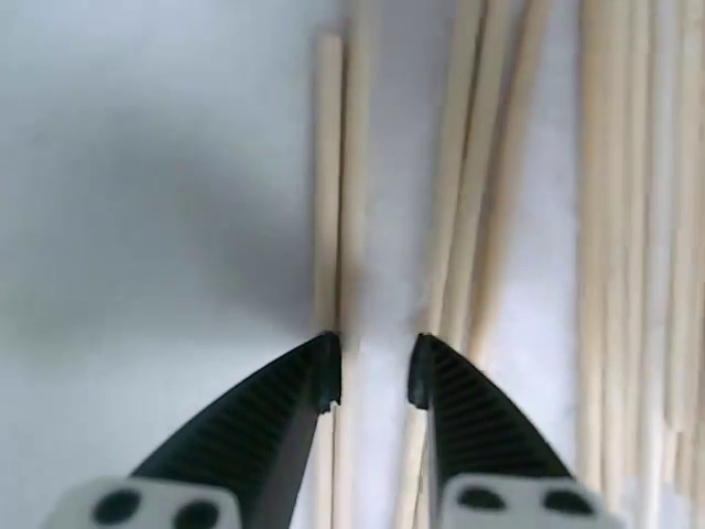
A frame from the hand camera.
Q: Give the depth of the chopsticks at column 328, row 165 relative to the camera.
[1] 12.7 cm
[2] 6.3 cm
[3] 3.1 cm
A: 1
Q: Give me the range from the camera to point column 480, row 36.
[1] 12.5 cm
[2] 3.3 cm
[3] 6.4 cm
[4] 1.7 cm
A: 1
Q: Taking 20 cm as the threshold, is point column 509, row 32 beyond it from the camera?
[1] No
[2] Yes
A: 1
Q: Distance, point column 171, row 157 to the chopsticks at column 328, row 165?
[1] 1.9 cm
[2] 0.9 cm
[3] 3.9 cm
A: 3
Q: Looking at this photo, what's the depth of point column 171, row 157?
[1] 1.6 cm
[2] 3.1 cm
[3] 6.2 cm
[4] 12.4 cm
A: 4
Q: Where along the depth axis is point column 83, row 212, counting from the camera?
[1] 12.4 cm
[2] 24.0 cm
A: 1
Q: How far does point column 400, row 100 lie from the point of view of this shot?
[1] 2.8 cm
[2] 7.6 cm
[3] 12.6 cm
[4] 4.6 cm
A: 3
